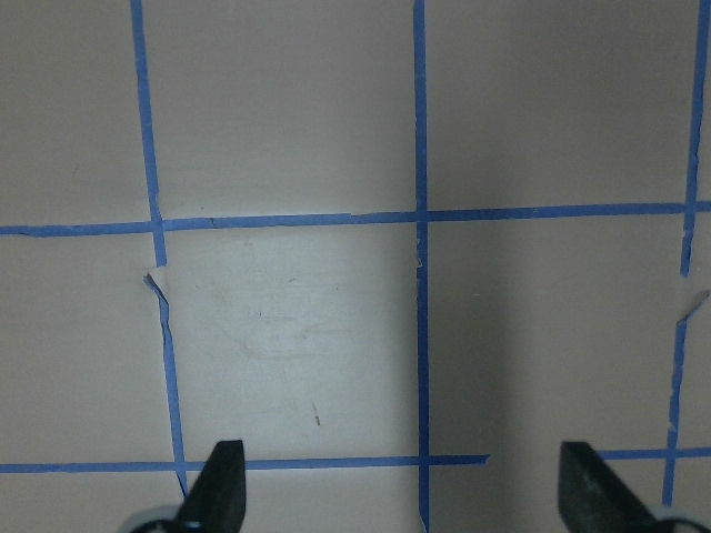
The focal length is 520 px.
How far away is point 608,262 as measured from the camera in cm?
47.2

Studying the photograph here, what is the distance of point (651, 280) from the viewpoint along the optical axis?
1.555ft

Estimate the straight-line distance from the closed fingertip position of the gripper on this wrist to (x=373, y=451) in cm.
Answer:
36.7

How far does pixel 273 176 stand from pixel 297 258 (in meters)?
0.077

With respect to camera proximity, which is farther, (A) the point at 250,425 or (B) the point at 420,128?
(A) the point at 250,425

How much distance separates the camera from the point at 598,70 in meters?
0.443

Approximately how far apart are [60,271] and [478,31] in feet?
1.419

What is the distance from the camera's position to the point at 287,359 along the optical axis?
0.491m

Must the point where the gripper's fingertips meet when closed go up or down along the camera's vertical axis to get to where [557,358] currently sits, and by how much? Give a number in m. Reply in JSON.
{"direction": "down", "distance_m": 0.027}

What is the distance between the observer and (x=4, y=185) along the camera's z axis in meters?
0.465

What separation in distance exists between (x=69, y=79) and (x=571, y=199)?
0.456 m

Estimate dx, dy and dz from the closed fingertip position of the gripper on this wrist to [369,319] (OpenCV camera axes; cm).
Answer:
(-0.2, -1.0, 32.3)

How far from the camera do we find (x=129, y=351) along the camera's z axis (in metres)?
0.491

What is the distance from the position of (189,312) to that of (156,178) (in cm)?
12.7

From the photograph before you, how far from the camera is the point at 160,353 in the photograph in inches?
19.34

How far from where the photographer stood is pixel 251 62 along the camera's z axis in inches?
17.51

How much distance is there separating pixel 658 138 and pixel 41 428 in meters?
0.639

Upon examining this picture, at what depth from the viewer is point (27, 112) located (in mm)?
454

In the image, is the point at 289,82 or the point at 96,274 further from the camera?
the point at 96,274

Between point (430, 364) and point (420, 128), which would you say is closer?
point (420, 128)

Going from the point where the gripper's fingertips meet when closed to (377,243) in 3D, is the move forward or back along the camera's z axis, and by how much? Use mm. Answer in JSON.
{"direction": "forward", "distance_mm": 311}

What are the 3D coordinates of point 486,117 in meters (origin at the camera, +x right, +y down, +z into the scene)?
(0.111, -0.133, 0.451)

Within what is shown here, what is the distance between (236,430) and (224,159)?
260 millimetres

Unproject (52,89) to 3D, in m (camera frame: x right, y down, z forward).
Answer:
(-0.268, -0.157, 0.450)

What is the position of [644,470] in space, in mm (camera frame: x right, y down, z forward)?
(282, 199, 506)
